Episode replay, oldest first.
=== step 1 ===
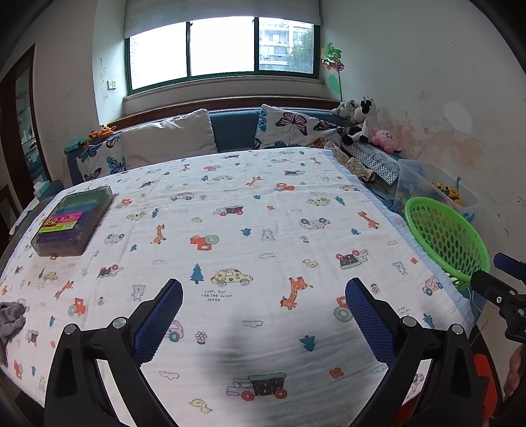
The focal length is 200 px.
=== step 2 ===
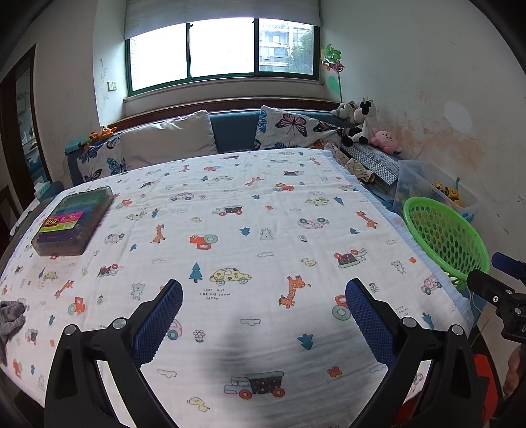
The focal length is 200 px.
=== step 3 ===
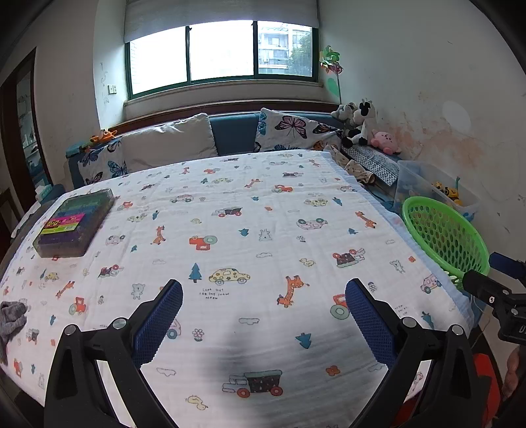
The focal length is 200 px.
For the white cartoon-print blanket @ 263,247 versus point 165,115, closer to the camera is the white cartoon-print blanket @ 263,247.
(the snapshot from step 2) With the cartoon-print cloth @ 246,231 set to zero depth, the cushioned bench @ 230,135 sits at 89.3cm.
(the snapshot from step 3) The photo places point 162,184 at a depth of 47.5cm.
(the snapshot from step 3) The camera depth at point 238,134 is 122.5cm.
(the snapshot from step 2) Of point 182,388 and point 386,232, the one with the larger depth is point 386,232.
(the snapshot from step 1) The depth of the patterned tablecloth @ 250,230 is 32.0cm.
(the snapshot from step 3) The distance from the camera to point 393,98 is 94.7cm.
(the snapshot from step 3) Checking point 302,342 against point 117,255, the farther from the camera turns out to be point 117,255.
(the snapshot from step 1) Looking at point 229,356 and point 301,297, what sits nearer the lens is point 229,356.
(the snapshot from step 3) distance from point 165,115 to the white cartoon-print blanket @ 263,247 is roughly 159.1cm
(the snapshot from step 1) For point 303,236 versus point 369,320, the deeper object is point 303,236.
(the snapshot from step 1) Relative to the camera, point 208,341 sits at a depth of 18.2cm.
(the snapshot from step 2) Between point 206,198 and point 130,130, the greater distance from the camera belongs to point 130,130.
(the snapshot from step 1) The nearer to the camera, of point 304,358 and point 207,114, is point 304,358.
